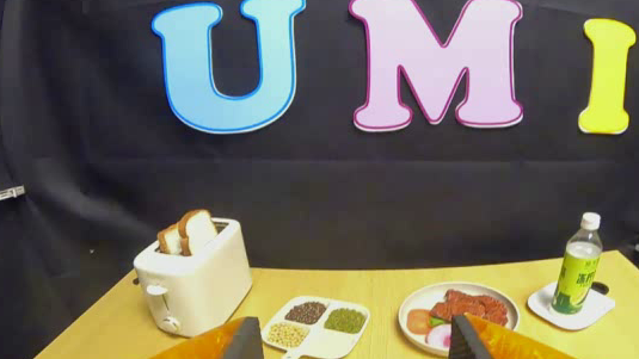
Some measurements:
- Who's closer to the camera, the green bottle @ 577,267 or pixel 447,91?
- The green bottle @ 577,267 is the nearer one.
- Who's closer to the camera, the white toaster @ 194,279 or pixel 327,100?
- The white toaster @ 194,279 is the nearer one.
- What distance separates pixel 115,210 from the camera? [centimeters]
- Close to 90 centimeters.
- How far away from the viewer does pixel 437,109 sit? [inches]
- Depth: 28 inches.
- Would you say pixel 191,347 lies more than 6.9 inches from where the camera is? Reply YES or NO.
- NO
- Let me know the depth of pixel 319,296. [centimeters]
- It's 73 centimeters away.
